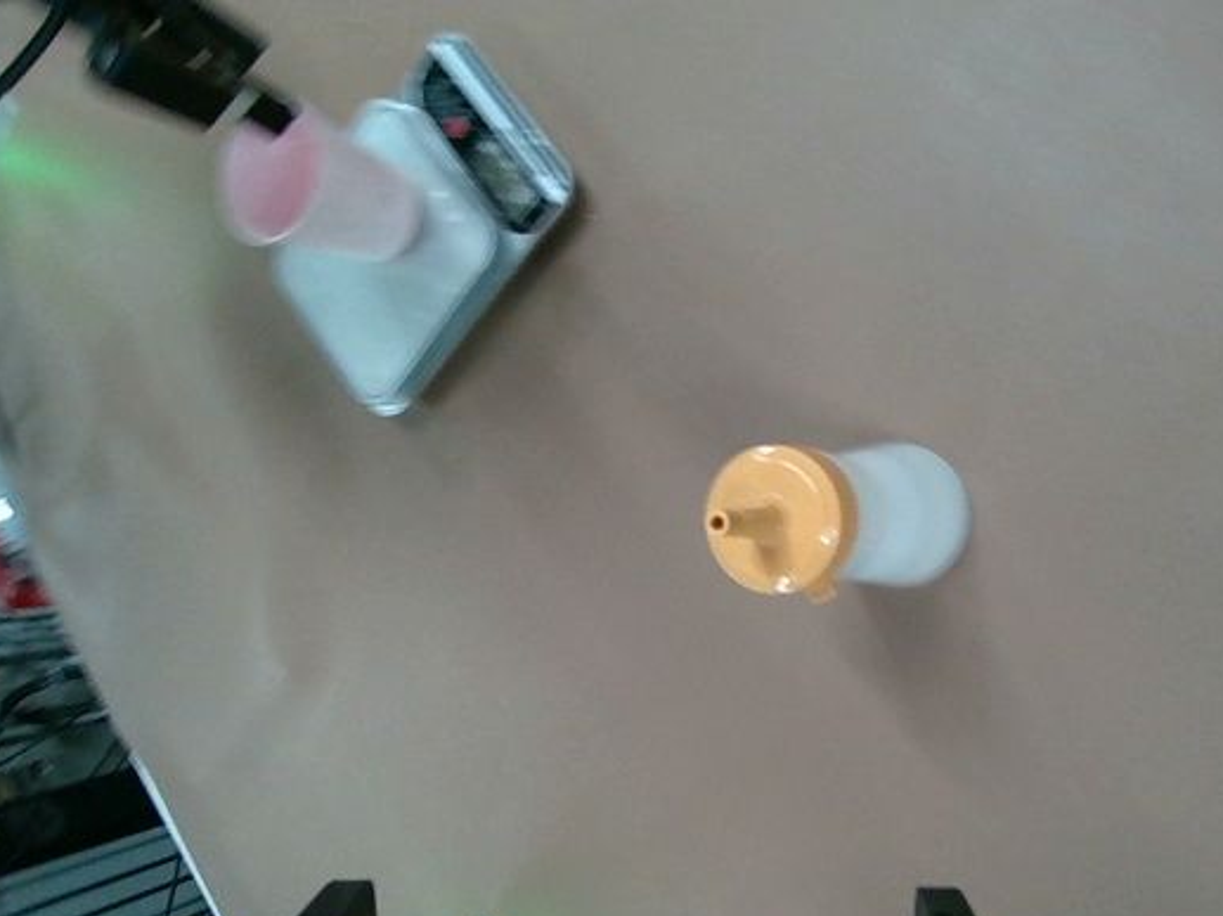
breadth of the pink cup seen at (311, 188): 6.2 cm
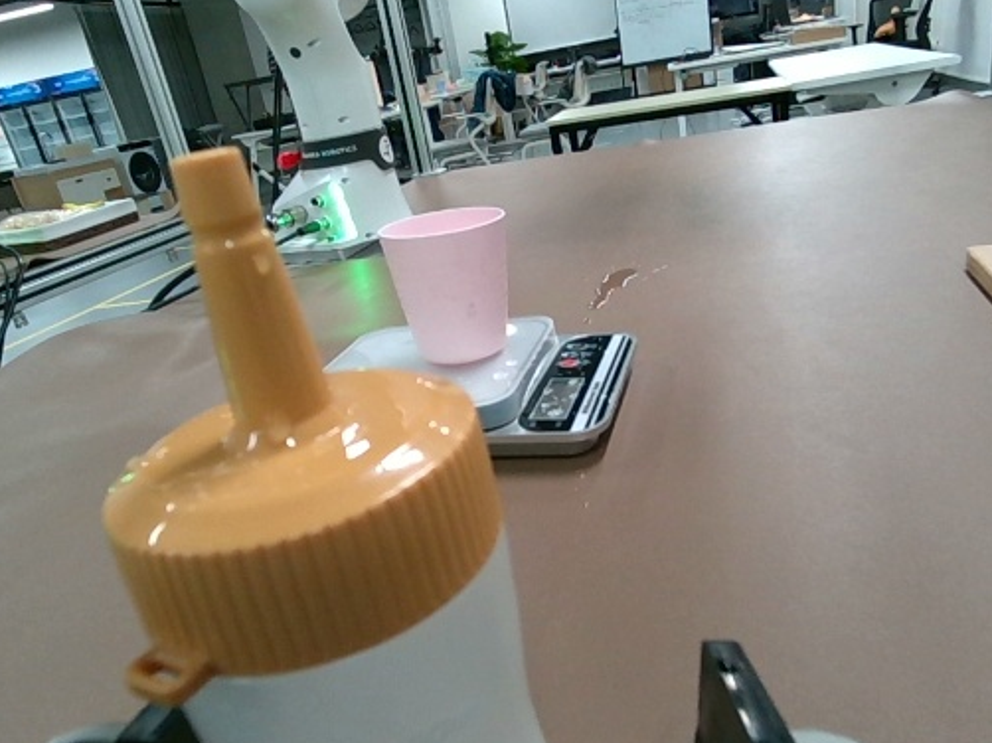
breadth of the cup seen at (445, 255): 6.6 cm
